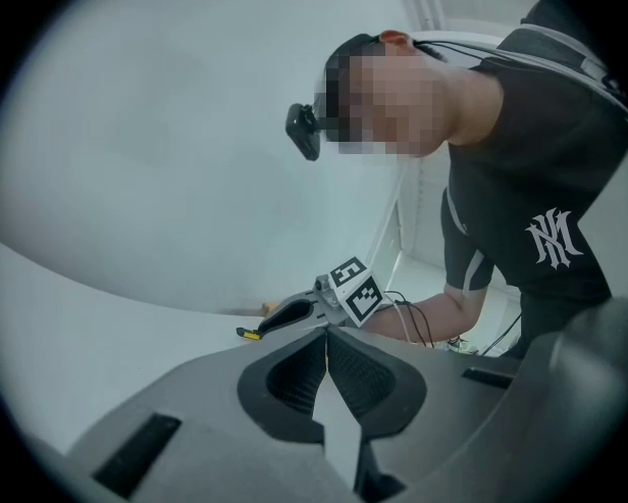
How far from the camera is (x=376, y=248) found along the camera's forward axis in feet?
4.561

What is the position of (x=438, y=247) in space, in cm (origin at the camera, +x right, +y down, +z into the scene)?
(314.7, -10.1, 321.6)

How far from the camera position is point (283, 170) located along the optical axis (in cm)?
44.1

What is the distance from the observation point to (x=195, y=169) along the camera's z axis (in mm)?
268

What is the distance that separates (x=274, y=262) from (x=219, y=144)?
15.51 inches

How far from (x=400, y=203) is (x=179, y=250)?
9.145 feet

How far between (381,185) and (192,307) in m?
1.340

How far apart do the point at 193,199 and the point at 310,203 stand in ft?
1.291

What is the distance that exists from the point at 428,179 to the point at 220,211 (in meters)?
2.520

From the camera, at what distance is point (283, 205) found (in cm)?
48.7

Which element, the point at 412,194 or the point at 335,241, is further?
the point at 412,194

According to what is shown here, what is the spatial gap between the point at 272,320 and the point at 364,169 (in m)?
0.894

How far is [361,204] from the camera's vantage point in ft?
3.011

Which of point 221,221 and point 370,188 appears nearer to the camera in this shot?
point 221,221

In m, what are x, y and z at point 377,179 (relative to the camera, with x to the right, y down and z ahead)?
(0.456, -0.524, 0.994)

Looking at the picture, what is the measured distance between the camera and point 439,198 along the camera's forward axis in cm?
194.5

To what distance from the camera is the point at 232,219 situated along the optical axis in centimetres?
37.8

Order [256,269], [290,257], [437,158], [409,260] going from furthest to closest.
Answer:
1. [409,260]
2. [437,158]
3. [290,257]
4. [256,269]

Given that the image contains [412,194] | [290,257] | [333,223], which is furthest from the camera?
[412,194]

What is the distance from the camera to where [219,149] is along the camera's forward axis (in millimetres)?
290

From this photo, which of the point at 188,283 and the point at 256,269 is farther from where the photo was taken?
the point at 256,269

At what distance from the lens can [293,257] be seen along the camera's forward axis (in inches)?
23.65

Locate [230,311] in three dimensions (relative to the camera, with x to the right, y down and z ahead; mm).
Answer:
(-274, 198, 454)
